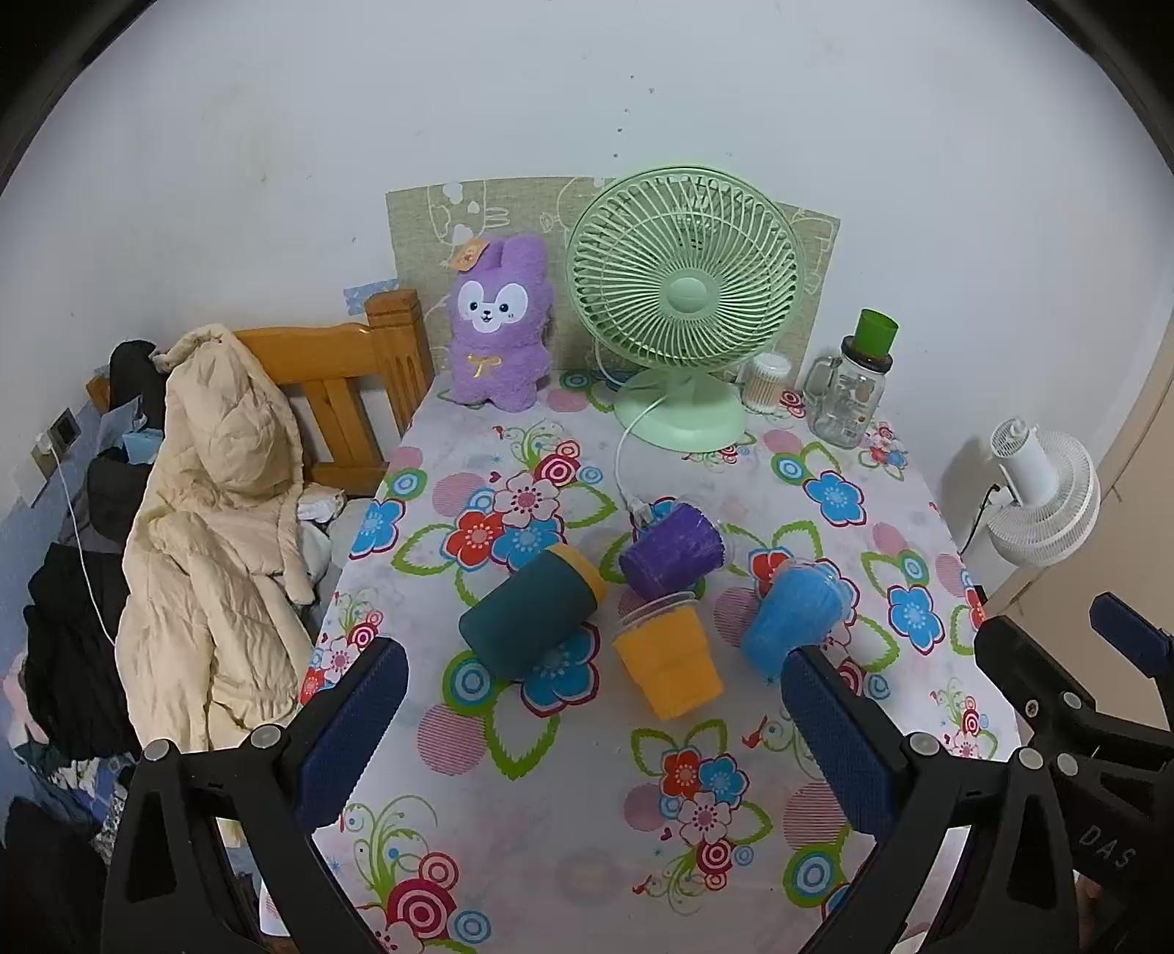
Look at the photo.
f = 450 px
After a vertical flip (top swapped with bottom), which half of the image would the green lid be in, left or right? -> right
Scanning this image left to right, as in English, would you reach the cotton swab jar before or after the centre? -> after
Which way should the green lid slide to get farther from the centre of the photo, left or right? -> right
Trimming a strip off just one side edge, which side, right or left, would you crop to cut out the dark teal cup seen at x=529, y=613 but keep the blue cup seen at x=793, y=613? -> left
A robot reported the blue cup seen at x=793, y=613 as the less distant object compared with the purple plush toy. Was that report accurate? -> yes
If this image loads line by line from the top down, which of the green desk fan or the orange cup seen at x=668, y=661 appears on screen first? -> the green desk fan
